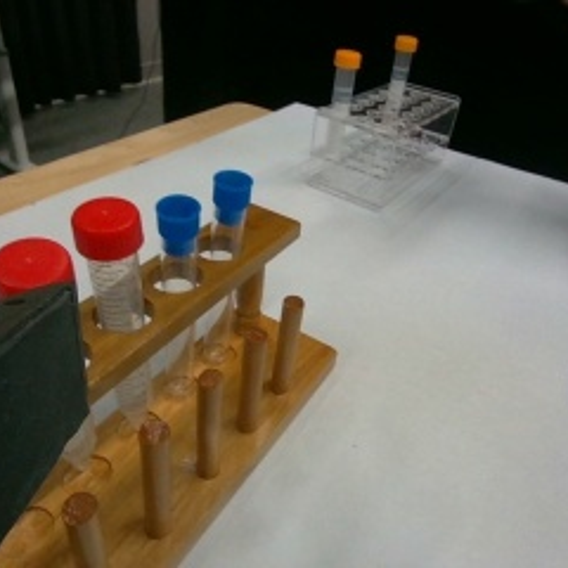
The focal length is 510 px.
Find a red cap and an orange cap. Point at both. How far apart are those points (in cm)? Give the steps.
Red cap: at (105, 218), depth ≈ 15.6 cm
Orange cap: at (346, 55), depth ≈ 42.9 cm
Difference in the image plane ≈ 20.3 cm
Depth difference = 42.9 − 15.6 = 27.3 cm
Distance = √(difference in the image plane² + depth difference²) = √(20.3² + 27.3²) = 34.0 cm
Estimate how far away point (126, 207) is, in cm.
16.2
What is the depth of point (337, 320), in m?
0.34
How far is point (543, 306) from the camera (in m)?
0.37
